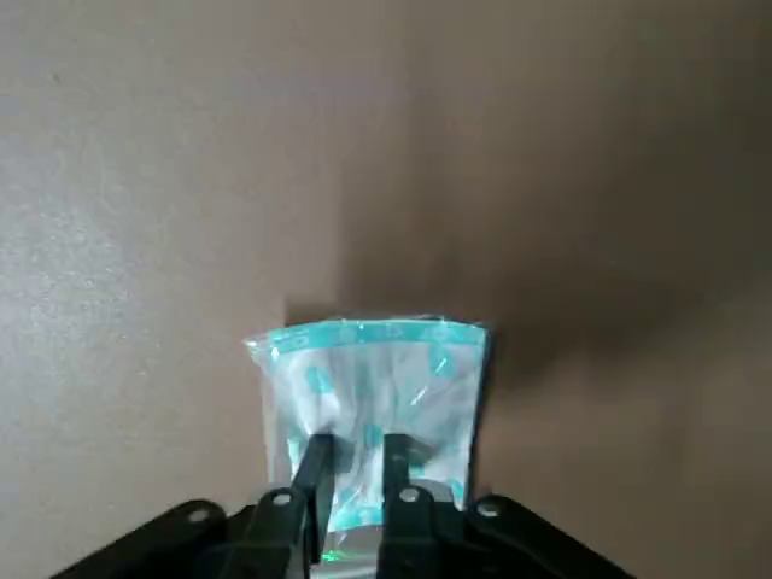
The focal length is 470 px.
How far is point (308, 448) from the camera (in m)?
0.140
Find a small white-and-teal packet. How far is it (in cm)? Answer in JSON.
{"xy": [357, 380], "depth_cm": 13.4}
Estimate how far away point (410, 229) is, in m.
0.126
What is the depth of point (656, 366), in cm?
14.8
